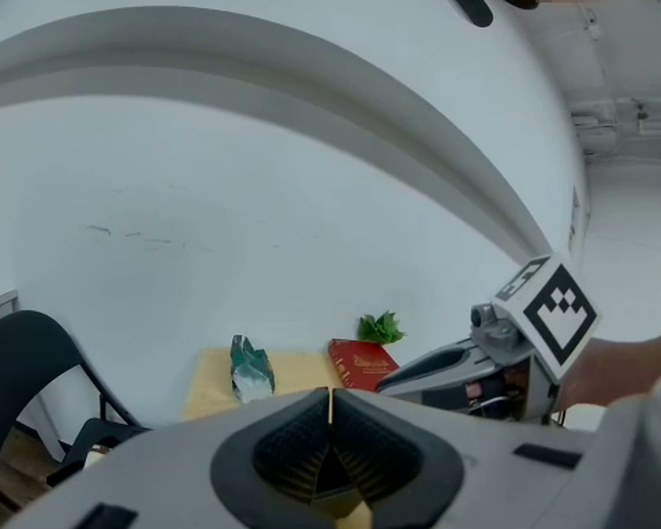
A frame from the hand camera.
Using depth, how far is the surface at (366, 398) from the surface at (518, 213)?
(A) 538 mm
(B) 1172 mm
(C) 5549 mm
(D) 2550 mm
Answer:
B
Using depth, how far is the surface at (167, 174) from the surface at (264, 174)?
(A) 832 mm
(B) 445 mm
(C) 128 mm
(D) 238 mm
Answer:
D
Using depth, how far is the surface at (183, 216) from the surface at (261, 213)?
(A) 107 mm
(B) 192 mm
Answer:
B
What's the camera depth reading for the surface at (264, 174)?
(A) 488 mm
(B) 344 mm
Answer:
A
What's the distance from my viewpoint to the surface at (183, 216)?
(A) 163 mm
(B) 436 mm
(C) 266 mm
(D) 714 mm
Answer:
B
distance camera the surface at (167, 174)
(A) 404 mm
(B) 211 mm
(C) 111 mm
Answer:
A
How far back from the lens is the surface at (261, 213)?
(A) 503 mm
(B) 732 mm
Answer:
A
